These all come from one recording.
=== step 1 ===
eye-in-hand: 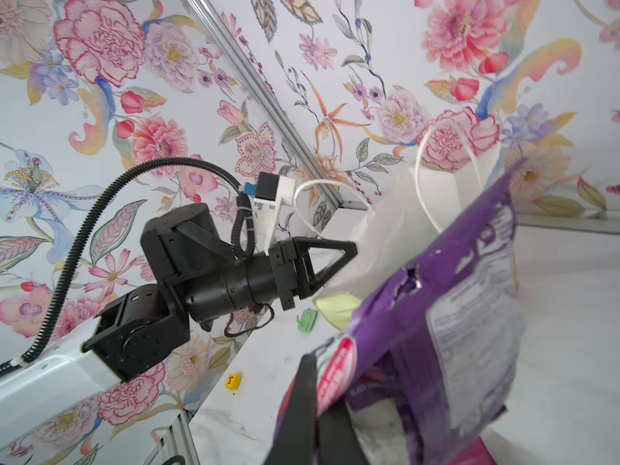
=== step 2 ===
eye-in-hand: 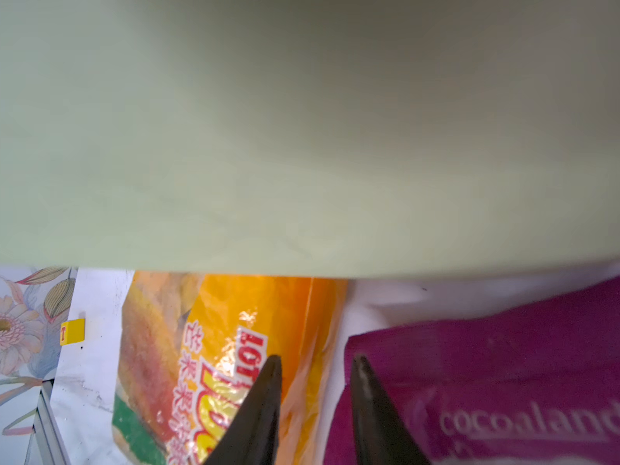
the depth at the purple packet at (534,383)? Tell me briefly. About 0.076 m from the camera.
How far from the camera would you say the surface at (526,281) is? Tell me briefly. The surface at (526,281) sits about 0.109 m away.
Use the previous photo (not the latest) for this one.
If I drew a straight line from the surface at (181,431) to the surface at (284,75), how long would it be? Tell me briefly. About 0.878 m.
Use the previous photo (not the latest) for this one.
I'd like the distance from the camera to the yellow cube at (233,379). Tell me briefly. The depth is 0.663 m.
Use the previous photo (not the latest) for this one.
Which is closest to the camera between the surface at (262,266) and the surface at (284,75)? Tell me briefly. The closer one is the surface at (262,266).
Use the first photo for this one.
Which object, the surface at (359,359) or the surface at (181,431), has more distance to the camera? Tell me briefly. the surface at (181,431)
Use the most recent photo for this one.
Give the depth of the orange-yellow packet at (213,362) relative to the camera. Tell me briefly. 0.106 m or so.
